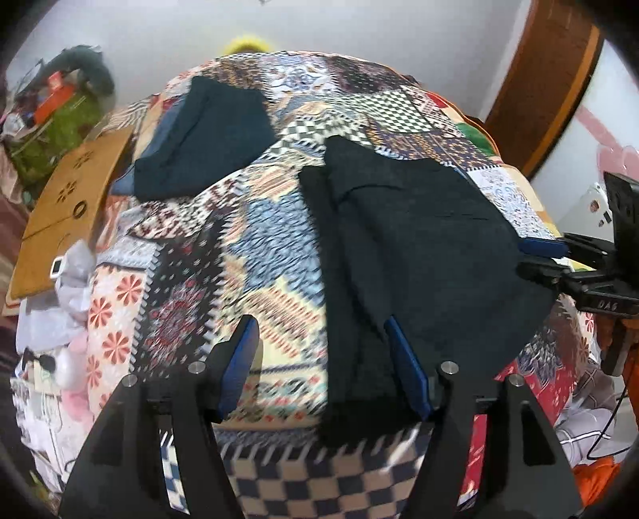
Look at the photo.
I need the actual distance from point (x=302, y=279) to point (x=300, y=386), not the on-screen one. (Unit: inches) Digits only.

2.8

Judging from the image, how far is point (x=160, y=95) from point (x=281, y=306) in inches? Digits only.

30.7

Which is the far one, point (x=160, y=95) or point (x=197, y=338)?

point (x=160, y=95)

At what distance from the camera does point (x=302, y=279) appear in inches? Digits only.

6.5

From this vantage point, how far off is point (x=357, y=193) in inches? Digits only.

6.5

